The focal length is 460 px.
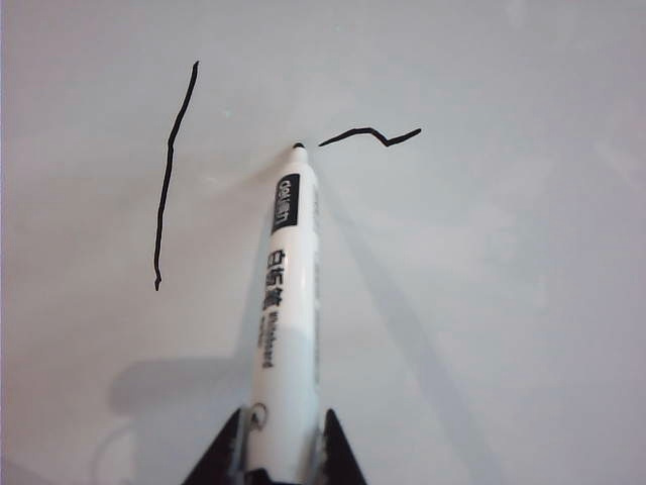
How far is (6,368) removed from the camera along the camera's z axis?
31.1 centimetres

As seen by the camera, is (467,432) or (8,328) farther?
(8,328)

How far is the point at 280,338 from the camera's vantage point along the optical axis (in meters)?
0.102

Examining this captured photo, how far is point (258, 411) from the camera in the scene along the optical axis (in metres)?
0.092

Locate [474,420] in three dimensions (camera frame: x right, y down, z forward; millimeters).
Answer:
(71, 87, 224)

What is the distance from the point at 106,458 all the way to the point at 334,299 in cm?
22.7

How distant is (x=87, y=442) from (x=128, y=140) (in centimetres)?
22.9

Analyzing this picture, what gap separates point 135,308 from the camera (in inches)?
10.05

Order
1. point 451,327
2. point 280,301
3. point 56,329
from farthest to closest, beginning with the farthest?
point 56,329 → point 451,327 → point 280,301

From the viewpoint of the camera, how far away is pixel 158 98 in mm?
200

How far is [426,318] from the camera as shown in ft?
0.686

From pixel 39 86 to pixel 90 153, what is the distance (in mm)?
36

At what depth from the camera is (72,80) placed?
8.15 inches

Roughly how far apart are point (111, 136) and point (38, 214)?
0.071 m

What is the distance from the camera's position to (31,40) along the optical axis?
205 millimetres

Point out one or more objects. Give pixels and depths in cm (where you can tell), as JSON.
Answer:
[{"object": "short wavy horizontal stroke", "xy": [353, 131]}, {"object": "marker pen", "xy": [286, 304], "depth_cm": 10.9}]

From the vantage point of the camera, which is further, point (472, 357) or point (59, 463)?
point (59, 463)

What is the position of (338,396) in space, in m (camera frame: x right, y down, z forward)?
(0.005, 0.081, 0.241)
